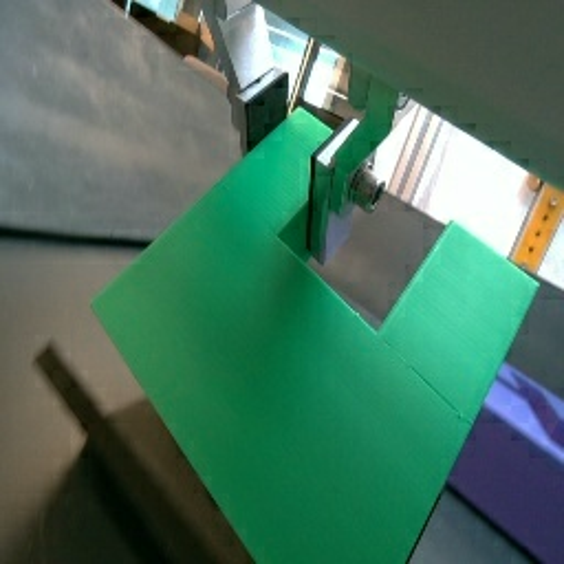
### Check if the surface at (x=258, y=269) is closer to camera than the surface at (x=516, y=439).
yes

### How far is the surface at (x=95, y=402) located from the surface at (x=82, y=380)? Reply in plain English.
About 76 millimetres apart.

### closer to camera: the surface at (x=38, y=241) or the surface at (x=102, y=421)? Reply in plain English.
Going with the surface at (x=102, y=421).

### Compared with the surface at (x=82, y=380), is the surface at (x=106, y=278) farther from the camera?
yes

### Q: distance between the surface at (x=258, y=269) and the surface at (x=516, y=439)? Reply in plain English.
Close to 209 millimetres.

